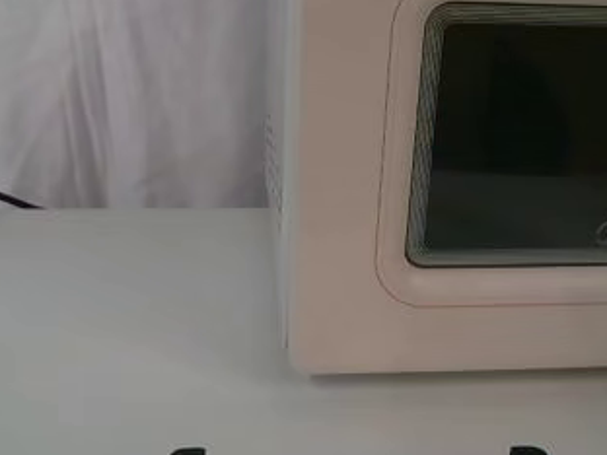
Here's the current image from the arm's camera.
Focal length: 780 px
Question: What's the camera depth reading for the surface at (78, 123)?
Answer: 66.4 cm.

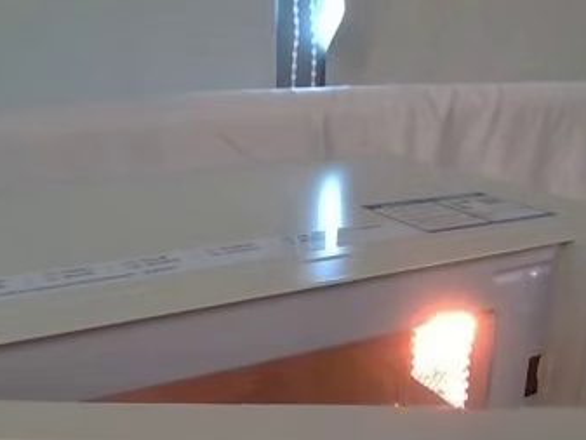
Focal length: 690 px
Question: What's the camera depth reading for the surface at (21, 28)?
Answer: 70.7 cm.

